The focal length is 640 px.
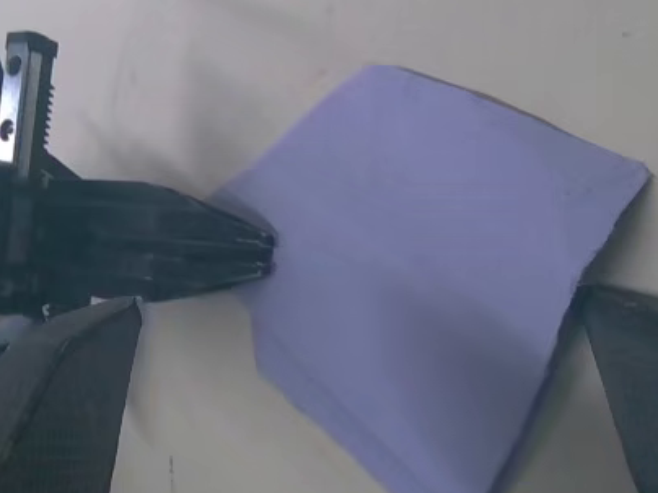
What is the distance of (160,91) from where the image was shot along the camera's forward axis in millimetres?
258

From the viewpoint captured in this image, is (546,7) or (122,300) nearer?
(122,300)

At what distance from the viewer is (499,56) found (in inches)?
5.07

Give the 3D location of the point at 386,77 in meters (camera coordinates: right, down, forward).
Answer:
(0.014, -0.040, 0.152)

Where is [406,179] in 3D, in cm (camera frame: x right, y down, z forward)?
(1.7, -1.5, 14.0)

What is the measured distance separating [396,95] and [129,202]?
0.086 meters

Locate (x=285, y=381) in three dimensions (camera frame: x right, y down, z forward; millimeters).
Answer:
(-12, 36, 170)

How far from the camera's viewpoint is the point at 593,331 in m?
0.103

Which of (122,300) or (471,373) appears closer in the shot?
(122,300)

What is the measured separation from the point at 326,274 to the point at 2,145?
4.33 inches

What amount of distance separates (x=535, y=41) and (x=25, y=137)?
0.147 meters

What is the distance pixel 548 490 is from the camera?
10.7 cm

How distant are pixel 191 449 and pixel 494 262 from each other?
132 millimetres

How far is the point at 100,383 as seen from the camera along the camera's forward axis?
8.3cm

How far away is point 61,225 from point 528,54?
0.142m

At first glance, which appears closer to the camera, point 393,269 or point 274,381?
point 393,269

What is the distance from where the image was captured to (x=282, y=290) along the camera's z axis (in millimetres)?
177

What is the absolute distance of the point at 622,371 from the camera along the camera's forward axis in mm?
90

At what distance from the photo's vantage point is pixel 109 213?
7.41 inches

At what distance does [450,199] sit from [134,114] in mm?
189

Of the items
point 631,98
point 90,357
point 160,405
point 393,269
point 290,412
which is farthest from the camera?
point 160,405

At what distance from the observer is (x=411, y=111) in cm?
14.3

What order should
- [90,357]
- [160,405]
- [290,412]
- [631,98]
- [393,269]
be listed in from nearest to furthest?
[90,357] < [631,98] < [393,269] < [290,412] < [160,405]
